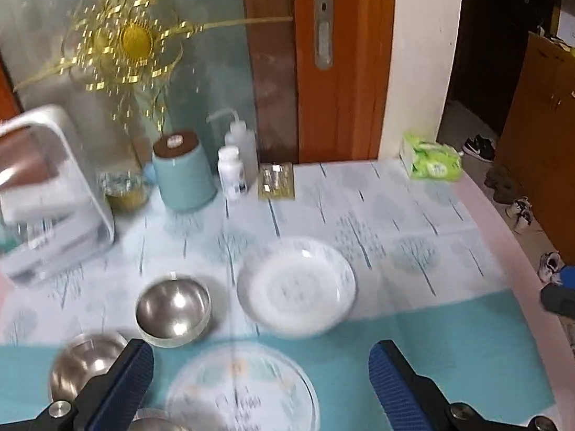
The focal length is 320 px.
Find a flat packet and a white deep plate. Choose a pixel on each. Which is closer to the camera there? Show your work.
Flat packet: pixel (277, 182), depth ≈ 65.6 cm
White deep plate: pixel (295, 287), depth ≈ 50.1 cm
Comparison: 50.1 < 65.6
Closer: white deep plate
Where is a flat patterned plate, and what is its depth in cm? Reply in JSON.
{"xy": [243, 415], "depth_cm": 38.6}
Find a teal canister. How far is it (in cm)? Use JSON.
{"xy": [184, 172], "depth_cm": 56.2}
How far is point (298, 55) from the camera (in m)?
0.53
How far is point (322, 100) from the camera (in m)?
0.60
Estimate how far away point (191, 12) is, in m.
0.45
